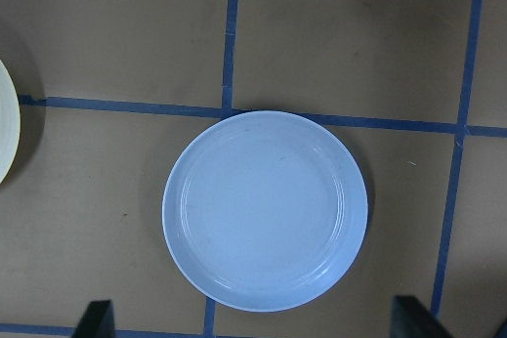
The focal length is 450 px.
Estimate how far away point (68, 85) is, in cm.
44.6
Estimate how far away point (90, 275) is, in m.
0.470
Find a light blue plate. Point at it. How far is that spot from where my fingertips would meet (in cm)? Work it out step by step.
Where the fingertips would meet: at (250, 311), depth ~ 16.0 cm
Light blue plate: at (265, 207), depth ~ 46.3 cm
Forward = object depth - fingertip depth = 46.3 - 16.0 = 30.3 cm
Right of the fingertips ~ 3.6 cm
Down from the fingertips ~ 0.8 cm
Distance = sqrt(forward**2 + right**2 + down**2) = sqrt(30.3**2 + 3.6**2 + 0.8**2) = 30.5 cm
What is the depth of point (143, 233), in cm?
46.6
